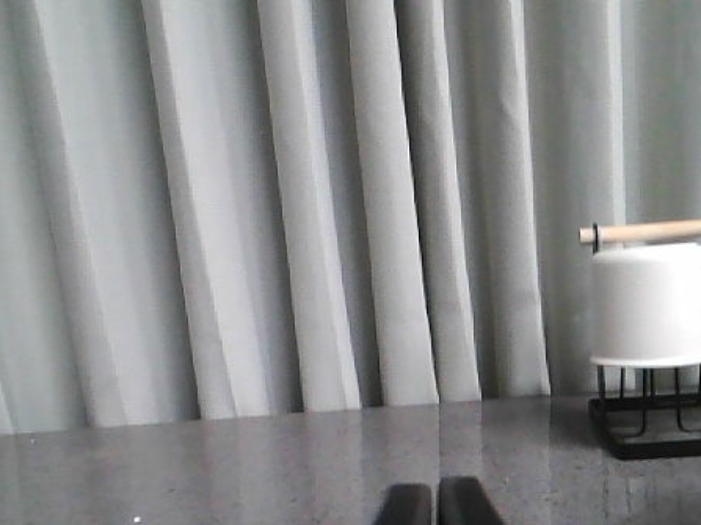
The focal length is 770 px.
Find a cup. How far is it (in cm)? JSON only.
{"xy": [653, 306], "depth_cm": 56.2}
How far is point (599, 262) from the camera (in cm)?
58.8
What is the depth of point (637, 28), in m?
0.759
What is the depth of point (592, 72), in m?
0.743
